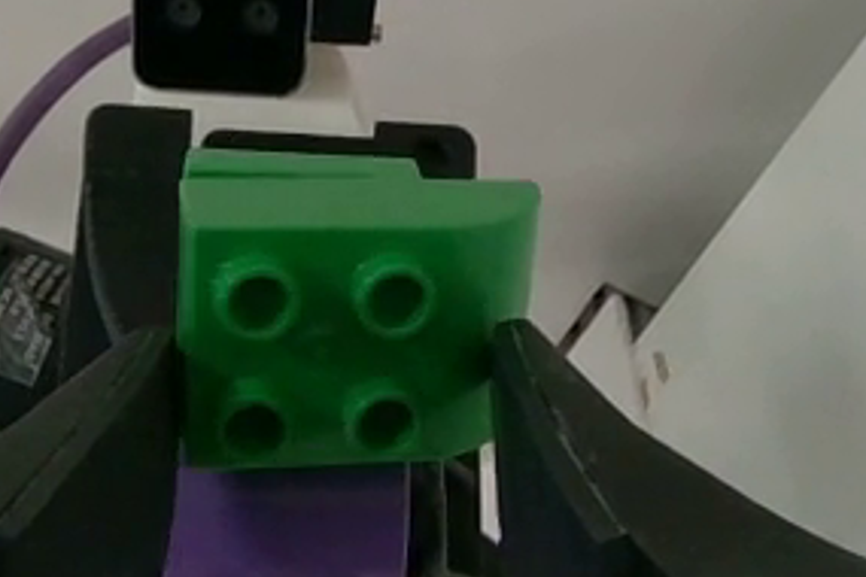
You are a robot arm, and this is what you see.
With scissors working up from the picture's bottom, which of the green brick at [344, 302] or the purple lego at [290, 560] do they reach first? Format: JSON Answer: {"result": "the purple lego"}
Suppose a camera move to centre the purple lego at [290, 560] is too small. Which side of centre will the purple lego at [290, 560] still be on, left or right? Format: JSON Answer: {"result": "left"}
